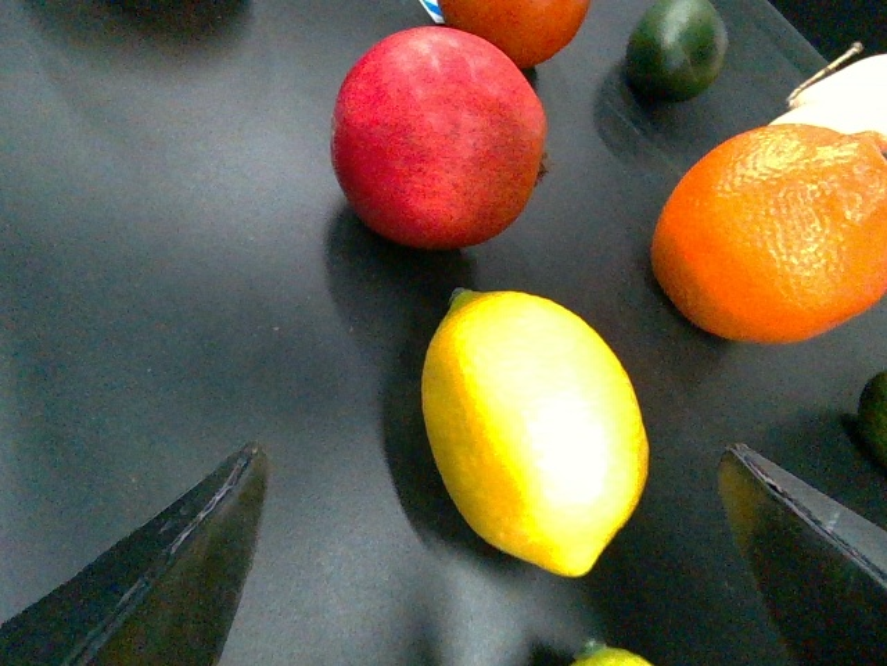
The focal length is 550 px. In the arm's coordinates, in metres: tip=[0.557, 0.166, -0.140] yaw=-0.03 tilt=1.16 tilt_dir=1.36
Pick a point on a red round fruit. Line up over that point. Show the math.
Red round fruit: at (435, 132)
Spot straight below the gripper: (360, 555)
Error right in the picture: about -0.008 m, ignoring height (the point only appears right of the landing spot because of the viewpoint)
Error up in the picture: about 0.107 m
Picture right, in the arm's axes = (cos(yaw), sin(yaw)) = (cos(-0.03), sin(-0.03)) = (1.000, -0.030)
Picture up, in the arm's axes = (-sin(yaw), cos(yaw)) = (0.030, 1.000)
Move = error right * picture right + error up * picture up = -0.008 * (1.000, -0.030) + 0.107 * (0.030, 1.000) = (-0.005, 0.107) m
Target = tip + move = (0.557, 0.166) + (-0.005, 0.107) = (0.552, 0.273) m
Distance to move = sqrt((-0.005)^2 + 0.107^2) = 0.107 m
Lined up to begin with (within 0.02 m)? 0.107 >= 0.02, so no
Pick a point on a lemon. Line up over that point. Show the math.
Lemon: at (532, 430)
Spot straight below the gripper: (360, 555)
Error right in the picture: about 0.027 m
Error up in the picture: about 0.022 m
Picture right, in the arm's axes = (cos(yaw), sin(yaw)) = (cos(-0.03), sin(-0.03)) = (1.000, -0.030)
Picture up, in the arm's axes = (-sin(yaw), cos(yaw)) = (0.030, 1.000)
Move = error right * picture right + error up * picture up = 0.027 * (1.000, -0.030) + 0.022 * (0.030, 1.000) = (0.028, 0.021) m
Target = tip + move = (0.557, 0.166) + (0.028, 0.021) = (0.585, 0.187) m
Distance to move = sqrt(0.028^2 + 0.021^2) = 0.035 m
Lined up to begin with (within 0.02 m)? 0.035 >= 0.02, so no
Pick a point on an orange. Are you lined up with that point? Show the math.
Orange: at (778, 229)
Spot straight below the gripper: (360, 555)
Error right in the picture: about 0.127 m
Error up in the picture: about 0.114 m
Picture right, in the arm's axes = (cos(yaw), sin(yaw)) = (cos(-0.03), sin(-0.03)) = (1.000, -0.030)
Picture up, in the arm's axes = (-sin(yaw), cos(yaw)) = (0.030, 1.000)
Move = error right * picture right + error up * picture up = 0.127 * (1.000, -0.030) + 0.114 * (0.030, 1.000) = (0.130, 0.110) m
Target = tip + move = (0.557, 0.166) + (0.130, 0.110) = (0.687, 0.276) m
Distance to move = sqrt(0.130^2 + 0.110^2) = 0.170 m
Lined up (within 0.02 m)? 0.170 >= 0.02, so no
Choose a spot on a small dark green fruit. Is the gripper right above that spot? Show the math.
Small dark green fruit: at (675, 43)
Spot straight below the gripper: (360, 555)
Error right in the picture: about 0.138 m
Error up in the picture: about 0.280 m
Picture right, in the arm's axes = (cos(yaw), sin(yaw)) = (cos(-0.03), sin(-0.03)) = (1.000, -0.030)
Picture up, in the arm's axes = (-sin(yaw), cos(yaw)) = (0.030, 1.000)
Move = error right * picture right + error up * picture up = 0.138 * (1.000, -0.030) + 0.280 * (0.030, 1.000) = (0.146, 0.276) m
Target = tip + move = (0.557, 0.166) + (0.146, 0.276) = (0.703, 0.442) m
Distance to move = sqrt(0.146^2 + 0.276^2) = 0.312 m
Lined up (within 0.02 m)? 0.312 >= 0.02, so no
